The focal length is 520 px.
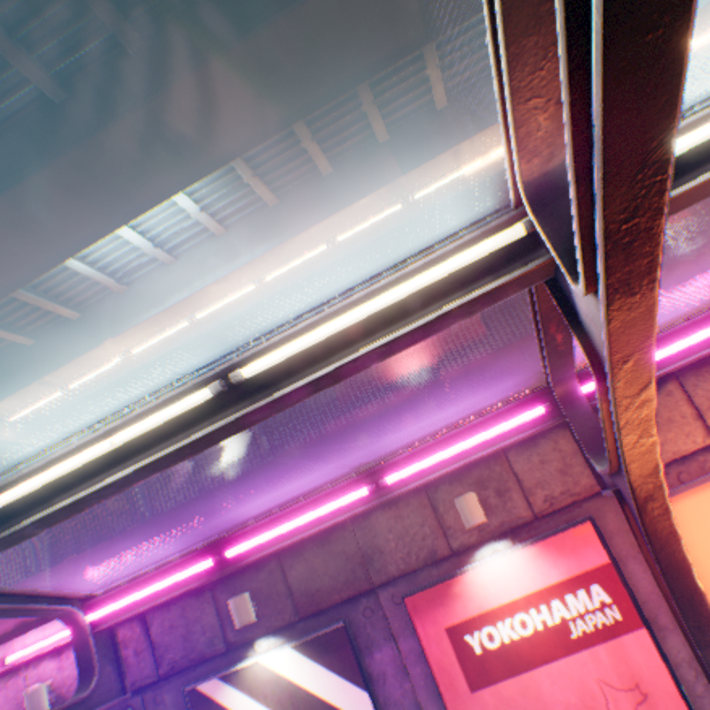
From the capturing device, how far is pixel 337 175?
1473cm

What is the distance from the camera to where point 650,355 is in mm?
2996

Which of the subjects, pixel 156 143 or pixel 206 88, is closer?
pixel 206 88

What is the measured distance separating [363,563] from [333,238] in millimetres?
10381

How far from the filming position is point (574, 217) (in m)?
2.38

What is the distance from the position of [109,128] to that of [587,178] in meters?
10.0

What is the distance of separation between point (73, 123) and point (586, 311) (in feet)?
34.6

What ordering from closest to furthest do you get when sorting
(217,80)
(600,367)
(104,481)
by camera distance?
(600,367) < (104,481) < (217,80)

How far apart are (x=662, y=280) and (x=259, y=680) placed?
7.83 m

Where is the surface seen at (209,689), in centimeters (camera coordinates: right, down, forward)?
(-205, 480, 728)

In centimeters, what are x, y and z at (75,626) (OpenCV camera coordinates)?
(-377, 371, 708)

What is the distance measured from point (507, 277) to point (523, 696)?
5500mm

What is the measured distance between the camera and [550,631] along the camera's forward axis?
6.08m

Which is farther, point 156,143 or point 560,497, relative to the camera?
point 156,143

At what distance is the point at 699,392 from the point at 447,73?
35.0 ft

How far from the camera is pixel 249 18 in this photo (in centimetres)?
951

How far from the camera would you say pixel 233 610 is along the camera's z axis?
23.5 feet

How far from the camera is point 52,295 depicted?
15.5m

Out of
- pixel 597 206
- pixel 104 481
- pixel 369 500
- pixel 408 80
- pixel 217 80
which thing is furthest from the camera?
pixel 408 80

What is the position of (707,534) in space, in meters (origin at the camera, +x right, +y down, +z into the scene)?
(4.12, 2.10, 5.69)

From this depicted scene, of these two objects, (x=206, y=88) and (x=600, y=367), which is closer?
(x=600, y=367)

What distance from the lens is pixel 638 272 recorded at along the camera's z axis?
2.41 m

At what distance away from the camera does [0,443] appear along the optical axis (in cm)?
1718
